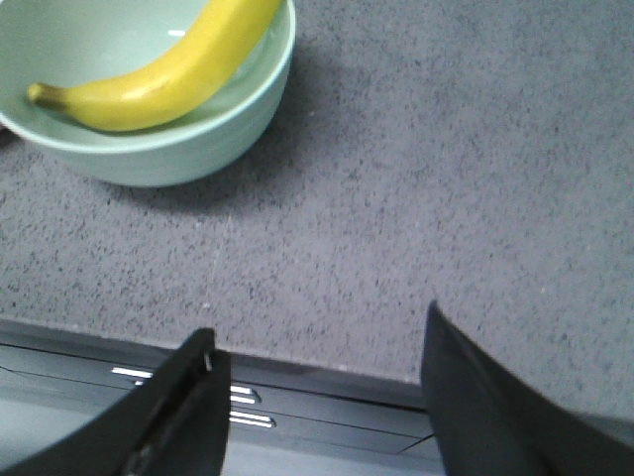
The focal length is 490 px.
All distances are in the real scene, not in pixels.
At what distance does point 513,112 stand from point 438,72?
2.77 inches

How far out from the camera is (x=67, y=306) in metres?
0.316

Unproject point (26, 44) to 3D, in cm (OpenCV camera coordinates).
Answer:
(-19.0, -12.0, 32.5)

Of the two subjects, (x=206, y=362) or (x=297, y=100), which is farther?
(x=297, y=100)

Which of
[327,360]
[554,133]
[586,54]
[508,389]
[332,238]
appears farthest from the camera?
[586,54]

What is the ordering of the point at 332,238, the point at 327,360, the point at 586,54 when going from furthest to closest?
the point at 586,54 → the point at 332,238 → the point at 327,360

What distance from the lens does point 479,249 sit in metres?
0.335

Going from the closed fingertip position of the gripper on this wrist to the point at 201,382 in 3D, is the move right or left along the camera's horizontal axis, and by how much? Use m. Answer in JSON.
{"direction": "left", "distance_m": 0.024}

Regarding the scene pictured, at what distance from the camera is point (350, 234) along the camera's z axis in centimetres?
34.1

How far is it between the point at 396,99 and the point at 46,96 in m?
0.256

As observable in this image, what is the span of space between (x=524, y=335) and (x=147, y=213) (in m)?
0.265

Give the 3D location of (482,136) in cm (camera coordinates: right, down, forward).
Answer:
(13.2, -7.0, 38.3)

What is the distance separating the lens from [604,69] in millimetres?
416

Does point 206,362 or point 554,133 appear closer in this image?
point 206,362

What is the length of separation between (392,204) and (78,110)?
225 mm

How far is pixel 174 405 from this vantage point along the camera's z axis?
8.1cm

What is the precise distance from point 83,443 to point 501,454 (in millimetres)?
60

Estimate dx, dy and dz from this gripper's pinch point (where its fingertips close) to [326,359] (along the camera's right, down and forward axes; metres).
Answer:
(0.005, 0.050, 0.183)

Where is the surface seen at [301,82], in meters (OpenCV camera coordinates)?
(-0.010, -0.120, 0.409)

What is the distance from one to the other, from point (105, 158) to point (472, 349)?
0.228m

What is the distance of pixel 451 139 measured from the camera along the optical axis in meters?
0.381

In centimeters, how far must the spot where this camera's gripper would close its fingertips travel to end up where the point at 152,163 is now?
19.5

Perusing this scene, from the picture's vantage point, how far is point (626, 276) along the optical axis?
1.069 feet

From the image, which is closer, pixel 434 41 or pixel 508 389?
pixel 508 389

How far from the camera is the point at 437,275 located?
32.7 centimetres

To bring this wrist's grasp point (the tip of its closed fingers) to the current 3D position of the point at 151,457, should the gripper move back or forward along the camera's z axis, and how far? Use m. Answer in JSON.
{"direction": "back", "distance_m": 0.047}

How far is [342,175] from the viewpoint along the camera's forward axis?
1.197ft
